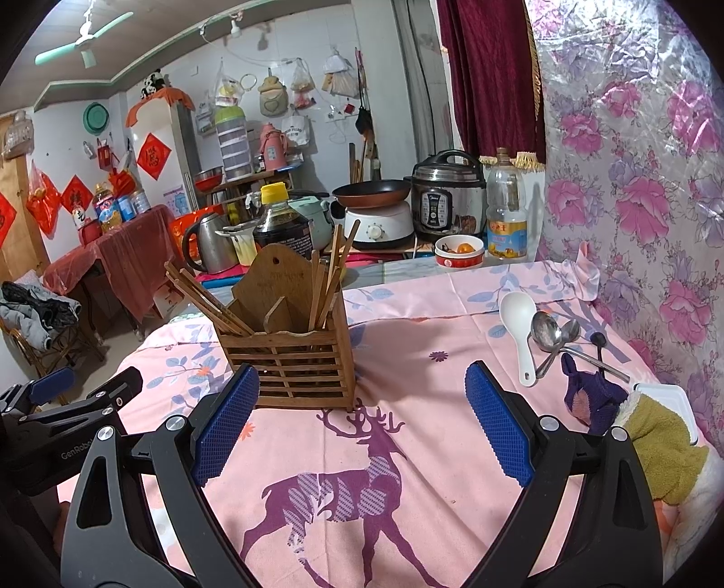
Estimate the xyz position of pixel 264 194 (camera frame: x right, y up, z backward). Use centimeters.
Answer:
(-12.1, 11.7, -31.7)

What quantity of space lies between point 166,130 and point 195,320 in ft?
6.97

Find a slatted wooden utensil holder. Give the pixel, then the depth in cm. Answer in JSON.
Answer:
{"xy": [294, 362], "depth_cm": 30.0}

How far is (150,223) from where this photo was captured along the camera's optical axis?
151.3 cm

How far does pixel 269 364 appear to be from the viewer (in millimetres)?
304

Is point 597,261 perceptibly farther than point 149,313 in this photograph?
No

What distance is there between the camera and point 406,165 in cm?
204.1

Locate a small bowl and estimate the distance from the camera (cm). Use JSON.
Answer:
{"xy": [459, 256], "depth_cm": 58.7}

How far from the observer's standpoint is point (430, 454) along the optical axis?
23.6cm

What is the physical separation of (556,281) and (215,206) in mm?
2004

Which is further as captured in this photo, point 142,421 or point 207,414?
point 142,421

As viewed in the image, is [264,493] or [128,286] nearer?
[264,493]

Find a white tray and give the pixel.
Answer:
(670, 398)

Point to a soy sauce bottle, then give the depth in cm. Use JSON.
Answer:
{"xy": [281, 226], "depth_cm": 31.7}

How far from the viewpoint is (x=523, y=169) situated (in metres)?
0.63

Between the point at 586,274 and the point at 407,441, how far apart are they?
1.667 feet

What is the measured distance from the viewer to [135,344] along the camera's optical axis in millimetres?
1403

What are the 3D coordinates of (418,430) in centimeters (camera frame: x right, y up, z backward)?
(6.0, -15.1, -26.7)

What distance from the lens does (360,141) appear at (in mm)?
2094

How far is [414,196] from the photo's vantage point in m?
0.86

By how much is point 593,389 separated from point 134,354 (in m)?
0.82

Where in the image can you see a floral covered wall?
(656, 204)

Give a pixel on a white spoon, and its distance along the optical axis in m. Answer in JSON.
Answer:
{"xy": [521, 333], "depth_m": 0.379}
